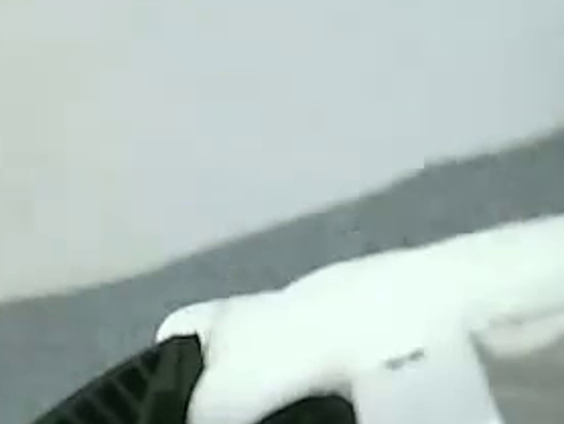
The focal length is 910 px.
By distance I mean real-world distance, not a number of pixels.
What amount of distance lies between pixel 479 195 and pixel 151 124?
0.641ft

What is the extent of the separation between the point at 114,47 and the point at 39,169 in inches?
4.28

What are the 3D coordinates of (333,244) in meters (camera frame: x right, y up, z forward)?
(0.030, -0.019, 0.540)

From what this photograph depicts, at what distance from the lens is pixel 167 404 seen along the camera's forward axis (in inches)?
4.64

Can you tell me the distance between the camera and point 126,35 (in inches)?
19.72

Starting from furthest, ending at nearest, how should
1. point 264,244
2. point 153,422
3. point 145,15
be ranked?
point 264,244
point 145,15
point 153,422

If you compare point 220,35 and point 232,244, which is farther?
point 232,244

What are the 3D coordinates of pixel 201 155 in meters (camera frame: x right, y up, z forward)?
(-0.049, 0.035, 0.557)

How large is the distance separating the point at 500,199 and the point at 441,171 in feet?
0.155

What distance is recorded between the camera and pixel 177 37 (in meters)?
0.501

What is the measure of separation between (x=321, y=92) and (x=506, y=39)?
104 mm

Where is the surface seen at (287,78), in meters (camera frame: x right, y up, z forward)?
(0.003, 0.076, 0.517)

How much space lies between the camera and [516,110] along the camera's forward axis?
0.519 m

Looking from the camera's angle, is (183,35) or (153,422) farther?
(183,35)

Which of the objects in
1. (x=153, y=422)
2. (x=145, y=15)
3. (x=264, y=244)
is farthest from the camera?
(x=264, y=244)

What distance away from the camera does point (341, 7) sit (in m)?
0.484

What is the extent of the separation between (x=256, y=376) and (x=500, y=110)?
1.407 ft

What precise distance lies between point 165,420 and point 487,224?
1.307 feet

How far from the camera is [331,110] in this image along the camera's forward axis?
20.87 inches

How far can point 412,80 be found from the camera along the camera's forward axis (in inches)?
20.16

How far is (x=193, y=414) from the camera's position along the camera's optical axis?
120mm

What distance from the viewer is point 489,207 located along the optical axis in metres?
0.501

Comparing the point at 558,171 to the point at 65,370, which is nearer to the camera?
the point at 558,171
